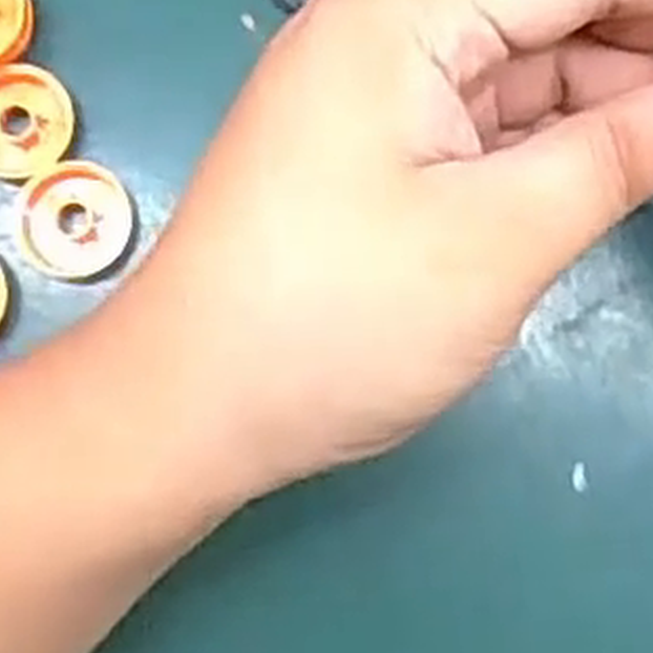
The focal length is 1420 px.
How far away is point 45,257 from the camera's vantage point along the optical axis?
323 millimetres

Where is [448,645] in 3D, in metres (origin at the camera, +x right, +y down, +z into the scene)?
(0.027, 0.070, 0.322)

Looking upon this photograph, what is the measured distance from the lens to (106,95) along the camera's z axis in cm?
34.2

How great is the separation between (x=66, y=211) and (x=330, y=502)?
0.09 metres

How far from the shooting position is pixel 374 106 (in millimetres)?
235

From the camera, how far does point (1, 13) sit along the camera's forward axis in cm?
31.9

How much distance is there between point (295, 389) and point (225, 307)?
1.8 centimetres

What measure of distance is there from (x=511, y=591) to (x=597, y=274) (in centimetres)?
7.4

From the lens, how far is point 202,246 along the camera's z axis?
0.803 feet

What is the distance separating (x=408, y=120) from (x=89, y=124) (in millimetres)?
126

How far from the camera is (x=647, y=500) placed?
12.95 inches

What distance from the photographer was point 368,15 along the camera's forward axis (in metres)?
0.24

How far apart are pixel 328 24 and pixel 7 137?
4.36 inches

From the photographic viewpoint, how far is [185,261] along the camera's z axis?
0.25 meters

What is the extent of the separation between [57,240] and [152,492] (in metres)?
0.10

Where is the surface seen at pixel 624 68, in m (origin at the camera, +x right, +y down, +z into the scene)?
(0.060, -0.052, 0.279)

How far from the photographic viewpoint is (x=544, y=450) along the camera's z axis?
1.071 ft

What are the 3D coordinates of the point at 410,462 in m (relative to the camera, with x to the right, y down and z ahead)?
(0.019, 0.030, 0.323)
